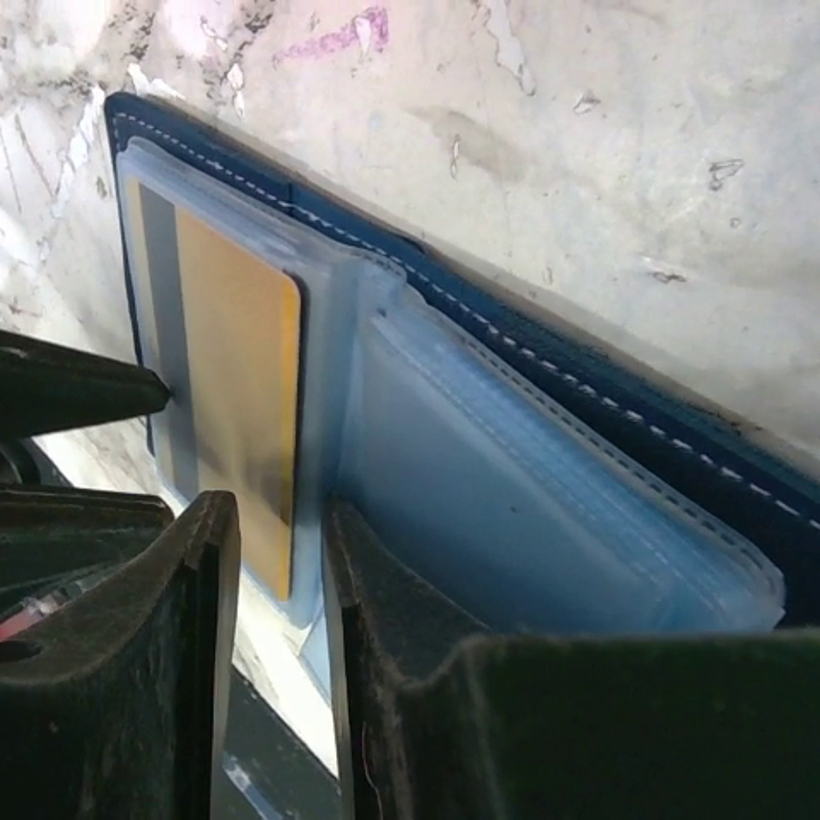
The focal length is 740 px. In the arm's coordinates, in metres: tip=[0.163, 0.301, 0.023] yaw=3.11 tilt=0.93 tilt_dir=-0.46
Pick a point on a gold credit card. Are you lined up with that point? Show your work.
Gold credit card: pixel (217, 303)
Going straight down, the gripper lands at: (279, 508)
Error right in the picture ≈ -0.012 m
Error up in the picture ≈ 0.041 m
Picture right, in the arm's axes = (cos(yaw), sin(yaw)) = (cos(3.11), sin(3.11)) = (-1.000, 0.032)
Picture up, in the arm's axes = (-sin(yaw), cos(yaw)) = (-0.032, -1.000)
Move = error right * picture right + error up * picture up = -0.012 * (-1.000, 0.032) + 0.041 * (-0.032, -1.000) = (0.011, -0.041) m
Goal = tip + move = (0.163, 0.301) + (0.011, -0.041) = (0.174, 0.260) m
Length of the move = sqrt(0.011^2 + (-0.041)^2) = 0.042 m
Lined up (within 0.02 m)? 0.042 >= 0.02, so no
